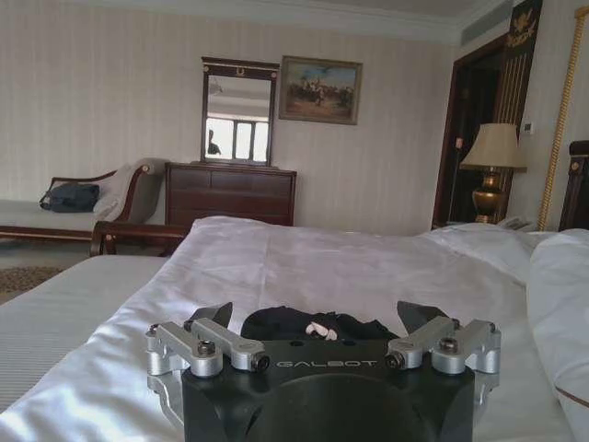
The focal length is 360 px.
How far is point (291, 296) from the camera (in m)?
0.843
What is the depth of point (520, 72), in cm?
266.1
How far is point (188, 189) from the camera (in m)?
3.225
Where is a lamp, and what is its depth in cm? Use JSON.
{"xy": [495, 152], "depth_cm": 246.2}
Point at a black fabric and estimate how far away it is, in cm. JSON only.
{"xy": [70, 197], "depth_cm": 308.5}
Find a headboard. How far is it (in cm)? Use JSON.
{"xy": [575, 207], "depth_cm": 207.6}
